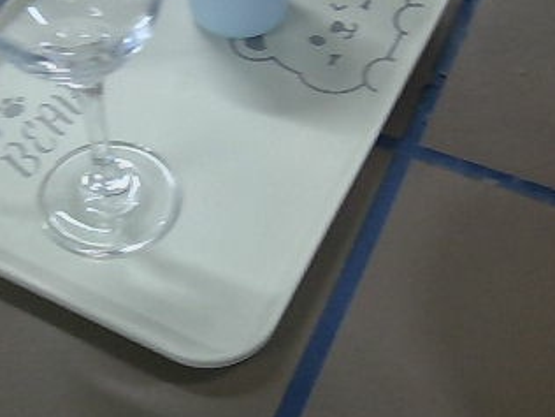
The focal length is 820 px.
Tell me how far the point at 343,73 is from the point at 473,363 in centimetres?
18.0

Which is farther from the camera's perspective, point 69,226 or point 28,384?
point 69,226

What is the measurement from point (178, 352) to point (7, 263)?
0.094 m

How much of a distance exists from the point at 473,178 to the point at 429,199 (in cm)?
2.7

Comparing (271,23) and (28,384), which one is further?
(271,23)

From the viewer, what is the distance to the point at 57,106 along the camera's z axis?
1.437 ft

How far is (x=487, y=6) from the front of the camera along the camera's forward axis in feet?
1.646

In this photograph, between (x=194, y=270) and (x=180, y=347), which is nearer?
(x=180, y=347)

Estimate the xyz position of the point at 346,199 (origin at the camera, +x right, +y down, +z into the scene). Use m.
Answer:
(0.034, -0.004, 0.412)

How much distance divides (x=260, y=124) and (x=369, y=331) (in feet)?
0.429

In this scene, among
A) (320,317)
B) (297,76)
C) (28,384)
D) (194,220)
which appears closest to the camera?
(28,384)

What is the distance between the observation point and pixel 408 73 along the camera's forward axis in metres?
0.447

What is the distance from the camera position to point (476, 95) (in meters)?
0.458

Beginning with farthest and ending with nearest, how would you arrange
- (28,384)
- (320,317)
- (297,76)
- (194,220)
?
1. (297,76)
2. (194,220)
3. (320,317)
4. (28,384)

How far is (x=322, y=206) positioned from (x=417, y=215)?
46mm

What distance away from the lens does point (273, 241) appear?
392 millimetres

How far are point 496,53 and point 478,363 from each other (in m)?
0.196

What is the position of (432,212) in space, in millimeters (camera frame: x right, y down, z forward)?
(75, 2, 409)

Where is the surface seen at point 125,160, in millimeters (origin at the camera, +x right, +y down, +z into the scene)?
(-77, -24, 411)

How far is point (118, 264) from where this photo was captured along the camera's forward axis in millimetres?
379

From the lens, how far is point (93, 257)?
0.381 metres

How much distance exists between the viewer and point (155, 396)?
34.3 cm

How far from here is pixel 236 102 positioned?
0.446 m
